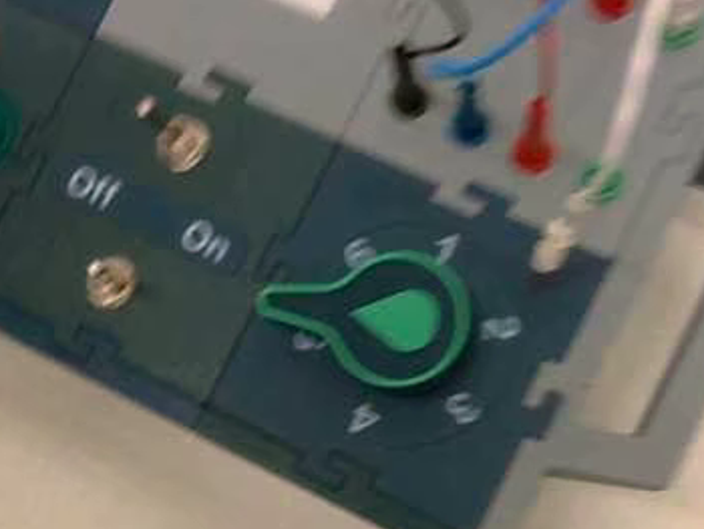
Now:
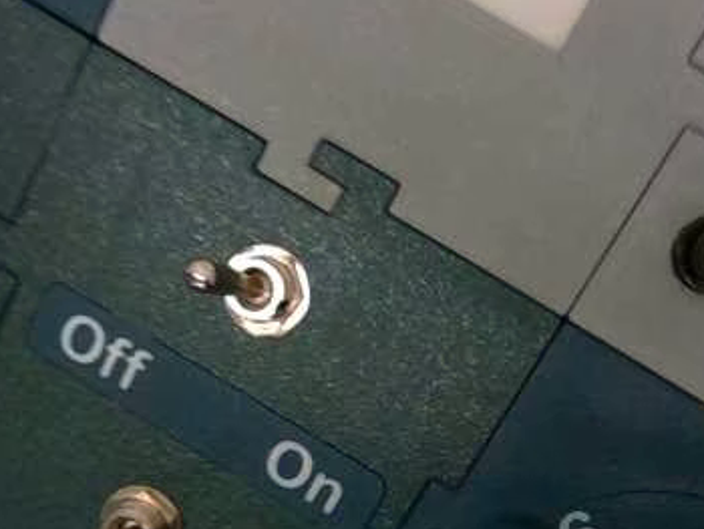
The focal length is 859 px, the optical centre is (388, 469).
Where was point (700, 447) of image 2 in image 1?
[416, 198]
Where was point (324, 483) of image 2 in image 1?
[215, 245]
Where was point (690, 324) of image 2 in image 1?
[404, 135]
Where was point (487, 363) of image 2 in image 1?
[301, 168]
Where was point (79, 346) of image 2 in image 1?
[79, 187]
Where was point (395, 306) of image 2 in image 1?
[251, 145]
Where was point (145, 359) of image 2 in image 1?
[117, 187]
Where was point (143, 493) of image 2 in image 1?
[114, 260]
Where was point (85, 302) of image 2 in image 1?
[84, 162]
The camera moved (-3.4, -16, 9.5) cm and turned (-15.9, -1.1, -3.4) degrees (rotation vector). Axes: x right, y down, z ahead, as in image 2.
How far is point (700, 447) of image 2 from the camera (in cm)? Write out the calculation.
Match in image 1: (416, 198)
Lens distortion: small
Without the rotation = (416, 198) rotated by (15.9, 1.1, 3.4) degrees = (464, -95)
Shift in y = -95 - 447 = -542 px
Pixels from centre = -95 - 469 = -564 px
Depth = (focal length * move down - pixels from centre * move ahead) / shift = (859 * (-16) - (-564) * 9.5) / (-542) = (-13744 - (-5358)) / (-542) = -8386 / (-542) = 15.5 cm
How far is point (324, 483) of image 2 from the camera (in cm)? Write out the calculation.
Match in image 1: (215, 245)
Lens distortion: small
Without the rotation = (215, 245) rotated by (15.9, 1.1, 3.4) degrees = (235, -47)
Shift in y = -47 - 483 = -530 px
Pixels from centre = -47 - 469 = -516 px
Depth = (focal length * move down - pixels from centre * move ahead) / shift = (859 * (-16) - (-516) * 9.5) / (-530) = (-13744 - (-4902)) / (-530) = -8842 / (-530) = 16.7 cm
